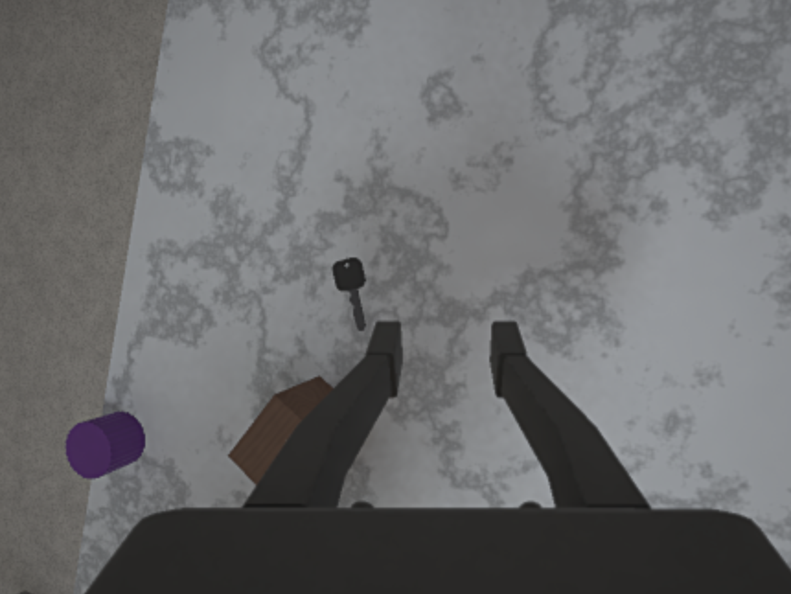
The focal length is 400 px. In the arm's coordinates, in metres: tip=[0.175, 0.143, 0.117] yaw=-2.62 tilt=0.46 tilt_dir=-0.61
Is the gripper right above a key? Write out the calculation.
Key: pixel (352, 284)
Spot straight below the gripper: (475, 323)
Offset right in the picture ≈ -0.085 m
Offset up in the picture ≈ 0.026 m
Picture right, in the arm's axes = (cos(yaw), sin(yaw)) = (cos(-2.62), sin(-2.62)) = (-0.867, -0.498)
Picture up, in the arm's axes = (-sin(yaw), cos(yaw)) = (0.498, -0.867)
Move = offset right · picture right + offset up · picture up = -0.085 · (-0.867, -0.498) + 0.026 · (0.498, -0.867) = (0.087, 0.020) m
Target = tip + move = (0.175, 0.143) + (0.087, 0.020) = (0.262, 0.163) m
Distance to move = √(0.087² + 0.020²) = 0.089 m
Lined up (within 0.02 m)? 0.089 ≥ 0.02, so no
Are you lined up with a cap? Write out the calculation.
Cap: pixel (105, 444)
Spot straight below the gripper: (475, 323)
Offset right in the picture ≈ -0.272 m
Offset up in the picture ≈ -0.092 m
Picture right, in the arm's axes = (cos(yaw), sin(yaw)) = (cos(-2.62), sin(-2.62)) = (-0.867, -0.498)
Picture up, in the arm's axes = (-sin(yaw), cos(yaw)) = (0.498, -0.867)
Move = offset right · picture right + offset up · picture up = -0.272 · (-0.867, -0.498) + (-0.092) · (0.498, -0.867) = (0.190, 0.215) m
Target = tip + move = (0.175, 0.143) + (0.190, 0.215) = (0.365, 0.358) m
Distance to move = √(0.190² + 0.215²) = 0.287 m
Lined up (within 0.02 m)? 0.287 ≥ 0.02, so no
